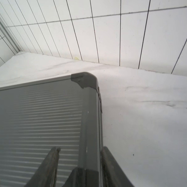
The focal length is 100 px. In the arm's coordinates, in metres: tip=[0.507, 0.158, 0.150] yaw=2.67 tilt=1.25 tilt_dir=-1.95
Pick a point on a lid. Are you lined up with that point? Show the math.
Lid: pixel (14, 121)
Going straight down, the gripper lands at: (100, 176)
Offset right in the picture ≈ -0.139 m
Offset up in the picture ≈ 0.070 m
Picture right, in the arm's axes = (cos(yaw), sin(yaw)) = (cos(2.67), sin(2.67)) = (-0.891, 0.454)
Picture up, in the arm's axes = (-sin(yaw), cos(yaw)) = (-0.454, -0.891)
Move = offset right * picture right + offset up * picture up = -0.139 * (-0.891, 0.454) + 0.070 * (-0.454, -0.891) = (0.092, -0.125) m
Target = tip + move = (0.507, 0.158) + (0.092, -0.125) = (0.599, 0.033) m
Length of the move = sqrt(0.092^2 + (-0.125)^2) = 0.155 m
Lined up (within 0.02 m)? 0.155 >= 0.02, so no
